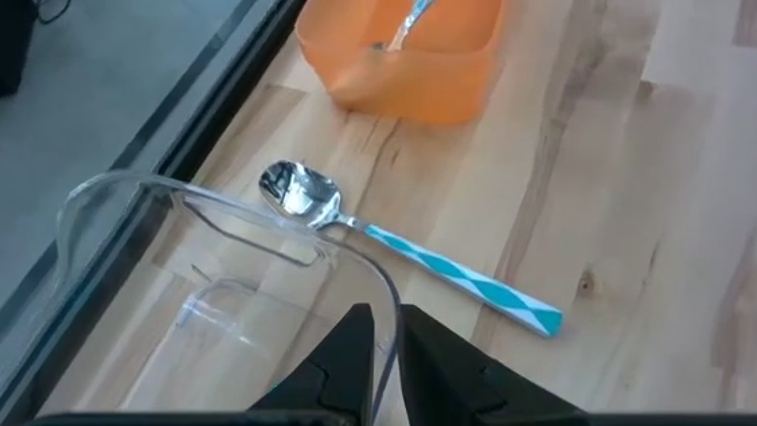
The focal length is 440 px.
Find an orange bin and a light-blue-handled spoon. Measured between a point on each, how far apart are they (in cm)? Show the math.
Orange bin: at (420, 82), depth ≈ 27.1 cm
Light-blue-handled spoon: at (301, 194), depth ≈ 28.0 cm
Difference in the image plane ≈ 10.1 cm
Depth difference = 28.0 − 27.1 = 0.9 cm
Total distance = √(difference in the image plane² + depth difference²) = √(10.1² + 0.9²) = 10.1 cm
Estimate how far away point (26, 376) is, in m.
0.273
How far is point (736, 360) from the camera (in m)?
0.210
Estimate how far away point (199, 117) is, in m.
0.336
